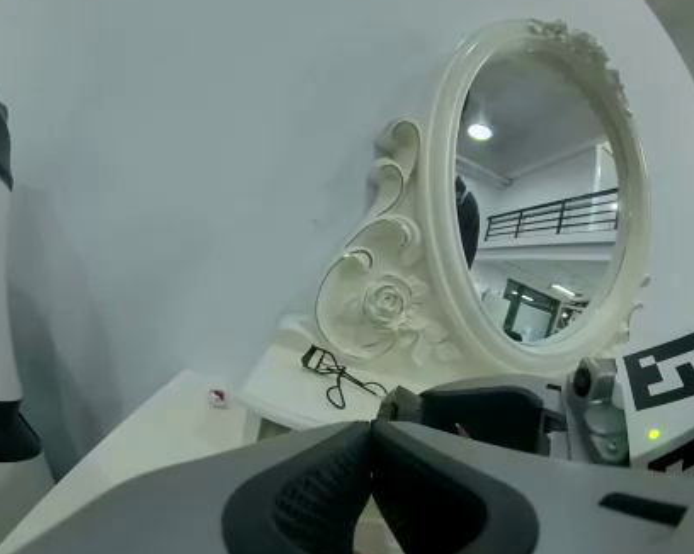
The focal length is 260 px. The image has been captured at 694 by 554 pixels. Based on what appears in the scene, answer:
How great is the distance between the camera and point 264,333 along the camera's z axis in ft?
1.141

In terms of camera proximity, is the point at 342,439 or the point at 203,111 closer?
the point at 342,439

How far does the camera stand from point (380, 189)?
32.6 cm

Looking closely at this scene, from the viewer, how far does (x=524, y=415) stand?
0.139 meters

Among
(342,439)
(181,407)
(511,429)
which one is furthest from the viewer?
(181,407)

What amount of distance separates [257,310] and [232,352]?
0.245 feet

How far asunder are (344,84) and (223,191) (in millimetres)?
230

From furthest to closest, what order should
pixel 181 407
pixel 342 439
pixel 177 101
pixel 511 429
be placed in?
1. pixel 177 101
2. pixel 181 407
3. pixel 511 429
4. pixel 342 439

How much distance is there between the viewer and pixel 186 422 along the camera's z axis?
243 mm

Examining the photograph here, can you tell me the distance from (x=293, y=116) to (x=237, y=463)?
1.291 ft

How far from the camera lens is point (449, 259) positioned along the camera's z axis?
1.016ft

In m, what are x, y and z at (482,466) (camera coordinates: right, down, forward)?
(0.037, 0.052, 0.055)

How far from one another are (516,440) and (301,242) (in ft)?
1.049

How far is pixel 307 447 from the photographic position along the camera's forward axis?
83mm

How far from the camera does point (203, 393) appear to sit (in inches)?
11.94

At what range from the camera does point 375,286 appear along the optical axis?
0.305 metres

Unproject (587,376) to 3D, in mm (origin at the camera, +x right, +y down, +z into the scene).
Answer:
(140, 56, 107)

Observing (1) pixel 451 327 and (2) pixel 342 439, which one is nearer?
(2) pixel 342 439

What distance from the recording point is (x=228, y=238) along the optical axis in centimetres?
34.2

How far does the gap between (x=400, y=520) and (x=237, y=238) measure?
0.350 meters

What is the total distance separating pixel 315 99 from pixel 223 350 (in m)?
0.382

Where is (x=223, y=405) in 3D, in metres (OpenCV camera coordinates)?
(-0.157, 0.158, 0.286)
